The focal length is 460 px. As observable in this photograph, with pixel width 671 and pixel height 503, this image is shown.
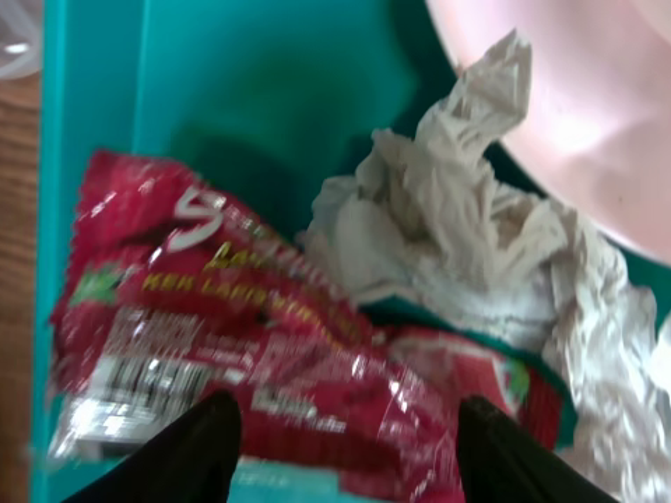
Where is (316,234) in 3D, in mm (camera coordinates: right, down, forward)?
(-4, -4, 108)

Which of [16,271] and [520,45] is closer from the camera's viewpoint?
[520,45]

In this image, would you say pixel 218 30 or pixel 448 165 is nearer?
pixel 448 165

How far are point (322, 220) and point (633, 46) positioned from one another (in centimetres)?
8.2

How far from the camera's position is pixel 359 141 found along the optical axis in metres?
0.118

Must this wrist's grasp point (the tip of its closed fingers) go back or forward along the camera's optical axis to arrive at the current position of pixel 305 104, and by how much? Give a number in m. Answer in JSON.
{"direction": "forward", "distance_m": 0.021}

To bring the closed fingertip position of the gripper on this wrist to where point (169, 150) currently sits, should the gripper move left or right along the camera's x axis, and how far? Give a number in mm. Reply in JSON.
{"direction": "left", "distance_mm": 46}

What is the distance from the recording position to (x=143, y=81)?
0.119 meters

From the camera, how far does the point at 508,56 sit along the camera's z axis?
7.5cm

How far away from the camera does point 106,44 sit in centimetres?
11.2

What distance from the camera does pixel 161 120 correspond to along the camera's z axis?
0.121 m

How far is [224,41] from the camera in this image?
0.374 ft

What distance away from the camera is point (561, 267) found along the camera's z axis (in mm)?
97

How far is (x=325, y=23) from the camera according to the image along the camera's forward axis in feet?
0.363

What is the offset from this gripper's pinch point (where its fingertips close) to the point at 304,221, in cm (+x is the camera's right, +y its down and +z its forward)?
(-1.1, -4.2, 3.0)

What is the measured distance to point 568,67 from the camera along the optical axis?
4.00 inches

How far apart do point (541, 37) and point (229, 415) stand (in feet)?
0.344

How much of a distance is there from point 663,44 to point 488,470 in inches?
3.94

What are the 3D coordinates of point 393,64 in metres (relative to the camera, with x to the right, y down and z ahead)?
(0.014, -0.046, 0.112)

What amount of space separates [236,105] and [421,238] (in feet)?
0.192

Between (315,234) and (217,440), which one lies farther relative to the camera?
(315,234)

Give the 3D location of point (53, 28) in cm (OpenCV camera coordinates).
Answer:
(-6.4, -5.1, 10.4)

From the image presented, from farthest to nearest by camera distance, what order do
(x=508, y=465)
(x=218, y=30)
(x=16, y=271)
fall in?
(x=16, y=271)
(x=218, y=30)
(x=508, y=465)

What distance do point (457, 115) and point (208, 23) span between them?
0.229ft

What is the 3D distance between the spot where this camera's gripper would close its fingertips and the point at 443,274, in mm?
37

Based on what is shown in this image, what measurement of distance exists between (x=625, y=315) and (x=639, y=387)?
1.6cm

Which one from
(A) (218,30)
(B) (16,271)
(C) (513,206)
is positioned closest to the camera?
(C) (513,206)
